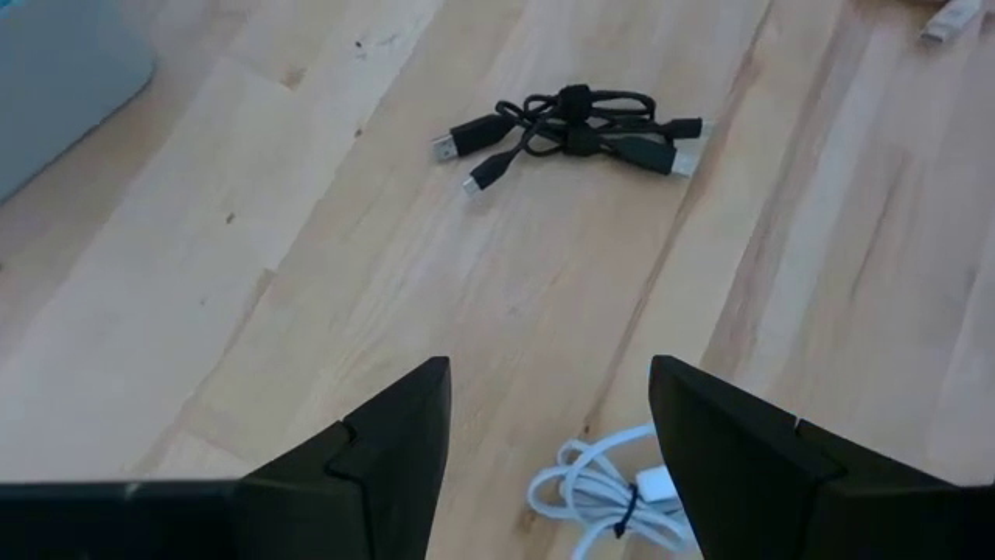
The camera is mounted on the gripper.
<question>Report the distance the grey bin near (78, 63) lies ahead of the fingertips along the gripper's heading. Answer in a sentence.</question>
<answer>The axial distance from the jaws to the grey bin is 171 mm.</answer>
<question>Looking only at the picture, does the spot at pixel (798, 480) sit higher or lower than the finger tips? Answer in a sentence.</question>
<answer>In the picture, the spot at pixel (798, 480) appears lower than the finger tips.</answer>
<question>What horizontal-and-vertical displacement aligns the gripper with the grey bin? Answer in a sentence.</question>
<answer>To line the gripper up with the grey bin, it should move 219 mm left and 74 mm up.</answer>
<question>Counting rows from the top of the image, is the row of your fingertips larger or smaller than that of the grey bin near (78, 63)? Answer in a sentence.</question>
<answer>The row number is larger for the fingertips.</answer>
